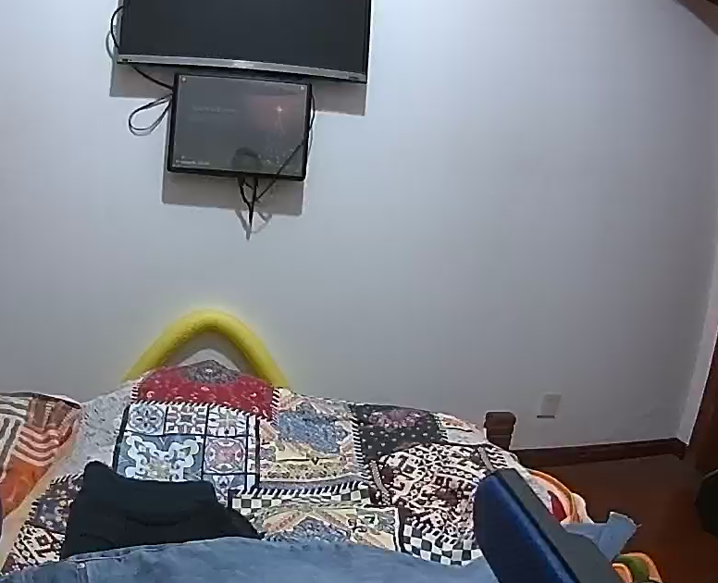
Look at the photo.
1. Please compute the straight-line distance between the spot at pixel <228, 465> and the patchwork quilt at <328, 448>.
0.18 meters
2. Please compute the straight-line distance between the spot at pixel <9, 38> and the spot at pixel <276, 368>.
1.35 meters
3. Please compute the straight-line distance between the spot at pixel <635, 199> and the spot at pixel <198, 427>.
1.88 meters
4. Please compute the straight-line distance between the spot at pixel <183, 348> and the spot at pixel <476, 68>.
1.32 meters
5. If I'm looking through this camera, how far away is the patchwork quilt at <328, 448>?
0.92 meters
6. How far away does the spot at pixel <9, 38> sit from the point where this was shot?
1.38 meters
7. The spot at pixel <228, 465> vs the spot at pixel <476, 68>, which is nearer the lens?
The spot at pixel <228, 465>
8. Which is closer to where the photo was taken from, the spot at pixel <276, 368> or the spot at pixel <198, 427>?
The spot at pixel <198, 427>
